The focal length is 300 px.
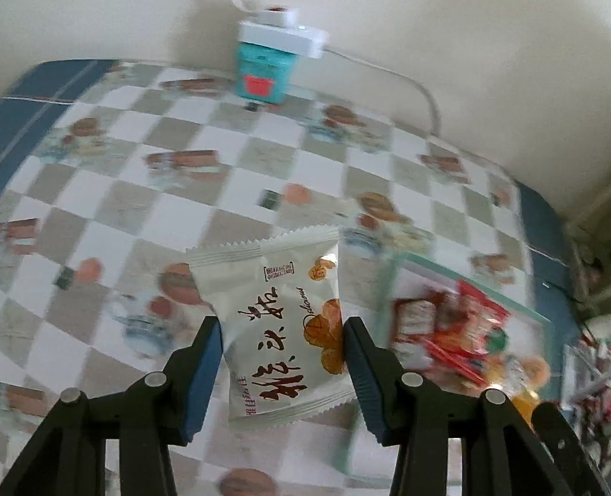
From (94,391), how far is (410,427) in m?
0.27

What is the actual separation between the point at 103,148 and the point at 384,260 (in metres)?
0.38

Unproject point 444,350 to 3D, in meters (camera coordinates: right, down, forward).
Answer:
(0.128, 0.092, 0.236)

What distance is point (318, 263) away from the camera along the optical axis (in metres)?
0.12

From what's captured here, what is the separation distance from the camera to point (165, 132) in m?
0.34

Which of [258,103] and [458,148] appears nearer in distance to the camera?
[258,103]

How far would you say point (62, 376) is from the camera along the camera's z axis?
186mm

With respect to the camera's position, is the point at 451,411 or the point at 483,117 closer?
the point at 451,411

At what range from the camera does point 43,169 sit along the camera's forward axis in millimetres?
269

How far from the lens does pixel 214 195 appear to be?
0.31 meters

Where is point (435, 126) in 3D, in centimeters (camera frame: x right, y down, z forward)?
(23.6, -21.5, 46.0)

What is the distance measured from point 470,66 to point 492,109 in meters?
0.09

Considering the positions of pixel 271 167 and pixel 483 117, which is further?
pixel 483 117

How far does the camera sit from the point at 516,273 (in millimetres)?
376

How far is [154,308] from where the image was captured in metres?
0.24

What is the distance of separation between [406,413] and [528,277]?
461 mm

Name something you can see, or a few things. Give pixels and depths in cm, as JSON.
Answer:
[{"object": "tray", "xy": [521, 307], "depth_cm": 31.7}, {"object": "white snack packet", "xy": [276, 331], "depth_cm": 11.6}]

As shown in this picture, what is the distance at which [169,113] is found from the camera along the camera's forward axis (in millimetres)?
357
